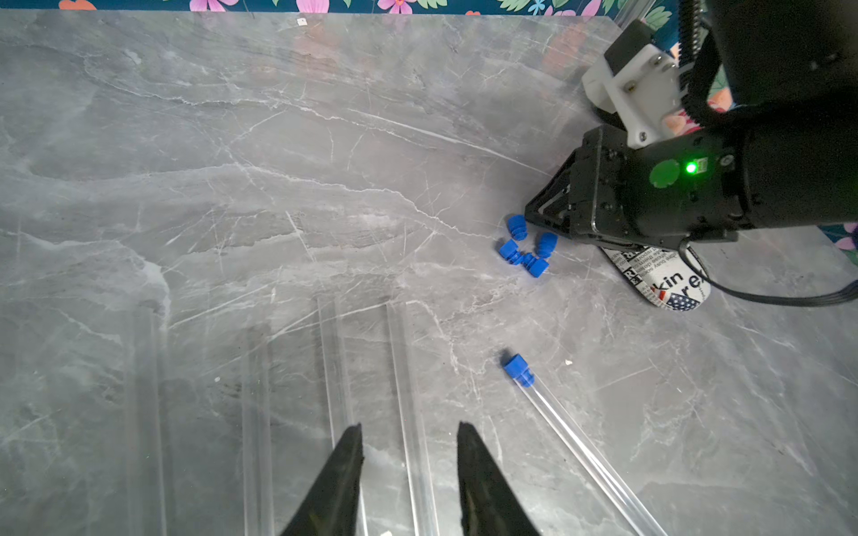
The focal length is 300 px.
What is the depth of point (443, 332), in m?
0.23
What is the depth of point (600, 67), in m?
0.23
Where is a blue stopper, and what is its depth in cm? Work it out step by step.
Position in the image: (516, 367)
Opposite edges: (510, 360), (532, 384)
Size in pixels = sqrt((532 - 510)^2 + (384 - 360)^2) = 33 px
Physical size ≈ 2.3 cm
Distance = focal length * physical size / size in pixels = 300 * 2.3 / 33 = 20.9 cm
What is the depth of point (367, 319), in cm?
22.7
